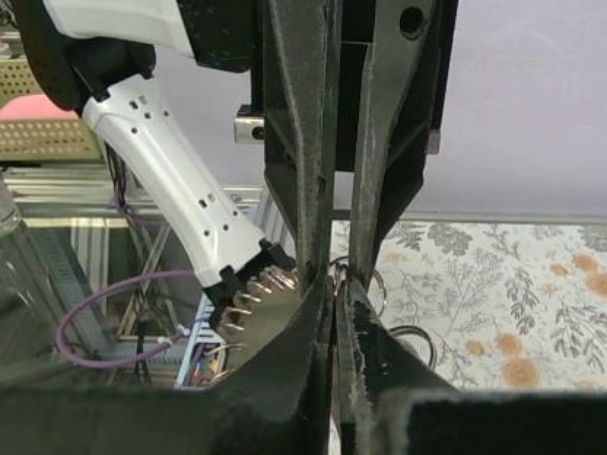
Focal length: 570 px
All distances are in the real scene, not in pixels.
(1) Can you estimate how far the spot at (553, 318) is from the spot at (331, 177)?
Solution: 576 mm
(2) Distance between the spot at (187, 70) and the spot at (457, 257) please
Solution: 432 mm
(3) Need to know the nearer one: the spot at (67, 442) or the spot at (187, 70).
Solution: the spot at (67, 442)
(4) Is the spot at (458, 193) nearer to the point the photo was taken from than the spot at (461, 314)?
Solution: no
(5) Work out how far the spot at (458, 193) is from the spot at (67, 442).
Solution: 840 mm
